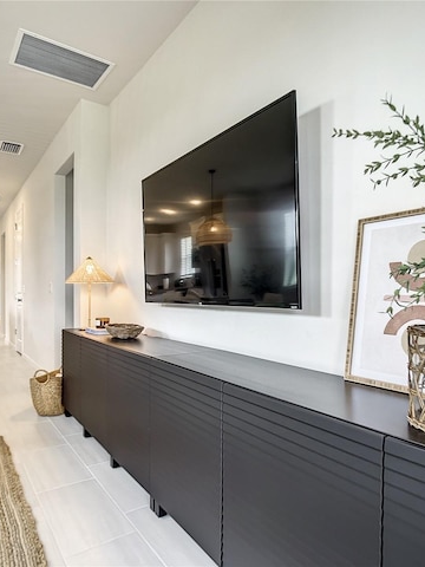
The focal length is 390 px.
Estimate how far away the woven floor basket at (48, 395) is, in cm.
329.9
